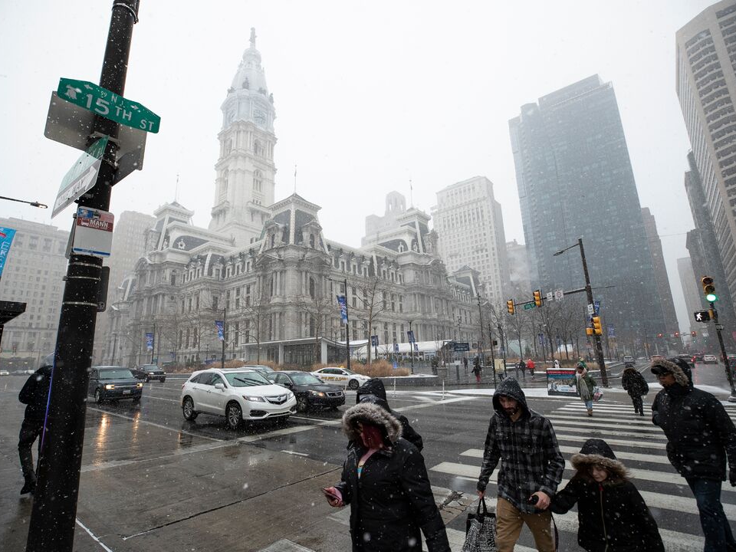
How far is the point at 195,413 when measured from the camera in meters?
12.8

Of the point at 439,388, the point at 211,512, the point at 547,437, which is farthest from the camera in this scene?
the point at 439,388

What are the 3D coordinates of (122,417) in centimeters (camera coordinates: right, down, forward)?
(-924, 533, 1379)

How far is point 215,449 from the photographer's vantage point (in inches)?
354

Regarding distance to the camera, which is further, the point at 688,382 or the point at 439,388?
the point at 439,388

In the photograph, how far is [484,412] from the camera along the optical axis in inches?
560

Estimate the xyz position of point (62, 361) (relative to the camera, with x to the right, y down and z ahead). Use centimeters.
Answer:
(-250, 70, 299)

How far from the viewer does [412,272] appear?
79.5 m

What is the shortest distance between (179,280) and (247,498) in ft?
250

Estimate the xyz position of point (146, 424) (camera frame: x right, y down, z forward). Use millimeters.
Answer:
(-7429, 4991, 12343)

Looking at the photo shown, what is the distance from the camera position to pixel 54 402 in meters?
2.88

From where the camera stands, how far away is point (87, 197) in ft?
11.4

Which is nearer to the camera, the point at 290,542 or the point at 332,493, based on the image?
the point at 332,493

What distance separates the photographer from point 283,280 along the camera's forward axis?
187ft

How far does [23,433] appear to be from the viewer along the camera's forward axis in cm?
603

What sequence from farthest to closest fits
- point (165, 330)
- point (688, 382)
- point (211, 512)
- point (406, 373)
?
point (165, 330) → point (406, 373) → point (211, 512) → point (688, 382)

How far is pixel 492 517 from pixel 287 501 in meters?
3.78

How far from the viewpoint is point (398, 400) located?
18.5 m

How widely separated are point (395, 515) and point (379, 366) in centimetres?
3060

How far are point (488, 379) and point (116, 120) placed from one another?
33546 mm

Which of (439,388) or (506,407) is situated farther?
(439,388)

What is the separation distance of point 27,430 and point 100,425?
7342 mm

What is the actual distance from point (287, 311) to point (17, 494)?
162 feet
